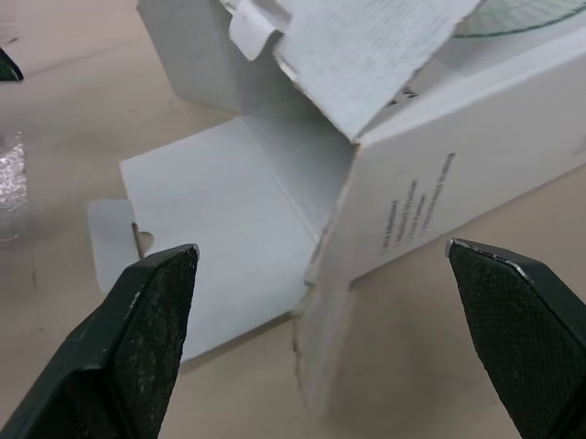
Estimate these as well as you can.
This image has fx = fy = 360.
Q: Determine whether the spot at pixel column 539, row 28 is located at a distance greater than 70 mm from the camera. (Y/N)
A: Y
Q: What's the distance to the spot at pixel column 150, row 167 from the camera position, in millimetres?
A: 228 mm
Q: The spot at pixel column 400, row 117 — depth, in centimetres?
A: 10.5 cm
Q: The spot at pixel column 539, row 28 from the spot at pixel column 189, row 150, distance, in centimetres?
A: 19.0 cm
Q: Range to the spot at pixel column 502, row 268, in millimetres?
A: 75 mm
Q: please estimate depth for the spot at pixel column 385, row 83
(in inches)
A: 4.1 in
